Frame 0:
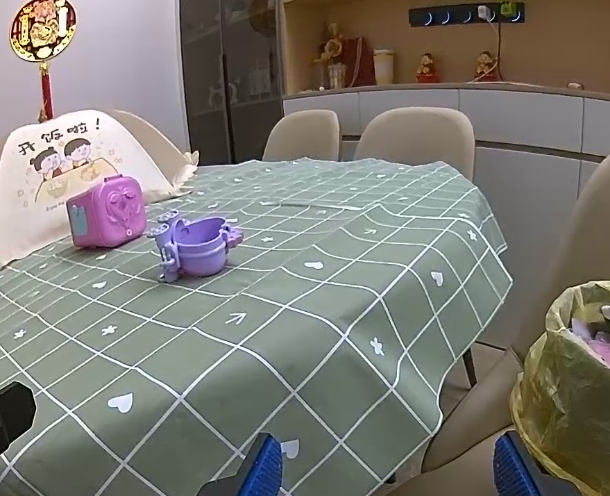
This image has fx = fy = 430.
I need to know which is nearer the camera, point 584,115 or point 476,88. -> Point 584,115.
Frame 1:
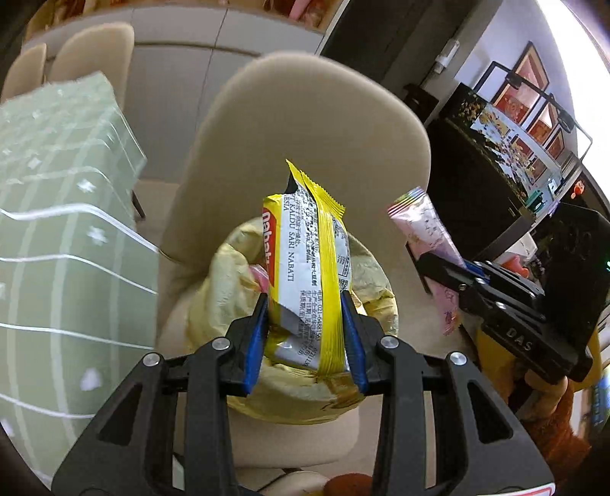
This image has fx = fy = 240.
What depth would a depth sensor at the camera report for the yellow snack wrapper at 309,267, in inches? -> 4.1 inches.
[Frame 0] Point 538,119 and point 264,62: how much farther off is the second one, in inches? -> 30.3 inches.
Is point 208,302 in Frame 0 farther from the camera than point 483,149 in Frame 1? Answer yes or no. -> No.
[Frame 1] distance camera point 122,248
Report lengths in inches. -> 5.6 inches.
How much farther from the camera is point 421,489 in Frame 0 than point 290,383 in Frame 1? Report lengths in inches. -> 12.1 inches.
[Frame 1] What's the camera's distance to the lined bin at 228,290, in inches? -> 7.6 inches.
